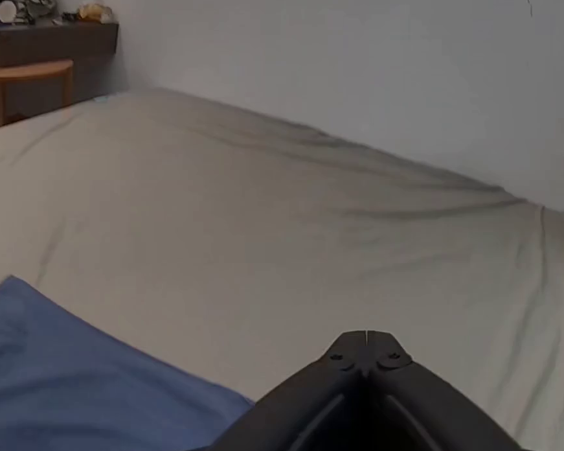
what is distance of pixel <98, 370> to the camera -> 40 centimetres.
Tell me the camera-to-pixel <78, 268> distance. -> 54 centimetres.
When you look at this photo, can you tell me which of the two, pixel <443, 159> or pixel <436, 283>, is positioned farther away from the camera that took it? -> Pixel <443, 159>.
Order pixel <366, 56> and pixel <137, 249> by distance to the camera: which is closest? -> Pixel <137, 249>.
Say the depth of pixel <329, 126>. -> 128 centimetres.
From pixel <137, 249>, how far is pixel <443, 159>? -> 102 centimetres.
